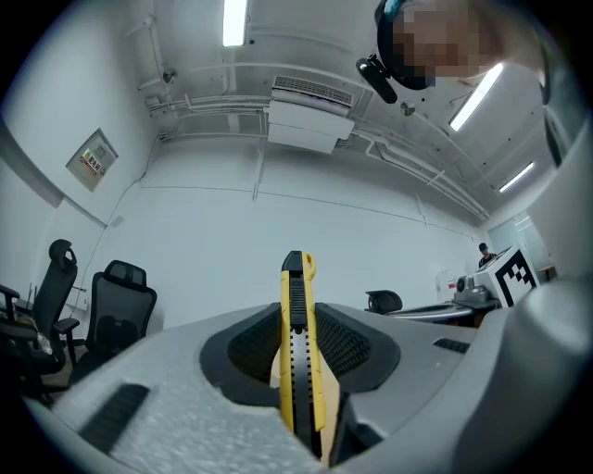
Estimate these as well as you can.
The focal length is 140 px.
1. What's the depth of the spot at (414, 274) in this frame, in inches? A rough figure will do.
Maybe 55 in.
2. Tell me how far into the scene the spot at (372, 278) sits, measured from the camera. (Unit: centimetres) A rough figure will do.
It's 129 cm away.
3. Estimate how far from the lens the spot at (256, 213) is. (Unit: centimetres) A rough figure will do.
Looks like 138 cm.
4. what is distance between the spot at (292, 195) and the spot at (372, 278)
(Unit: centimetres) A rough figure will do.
Somewhere around 124 cm.
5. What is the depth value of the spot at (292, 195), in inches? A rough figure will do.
Estimated at 61 in.
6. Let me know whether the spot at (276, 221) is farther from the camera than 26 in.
yes
